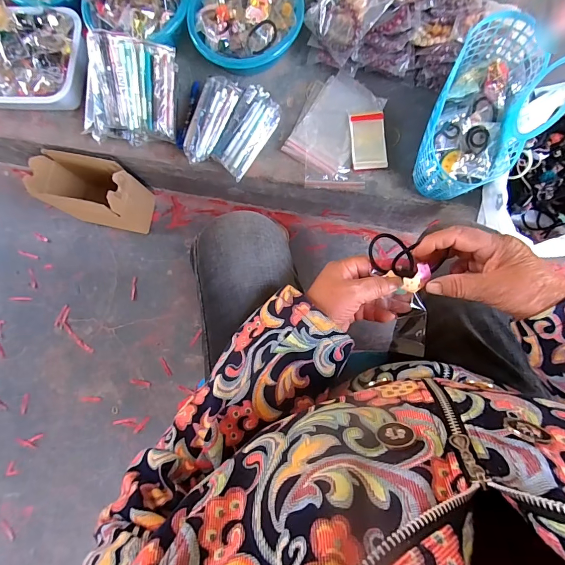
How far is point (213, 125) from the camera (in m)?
0.662
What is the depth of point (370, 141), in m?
0.680
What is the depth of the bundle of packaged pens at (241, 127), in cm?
68.4
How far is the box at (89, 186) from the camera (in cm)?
83.1
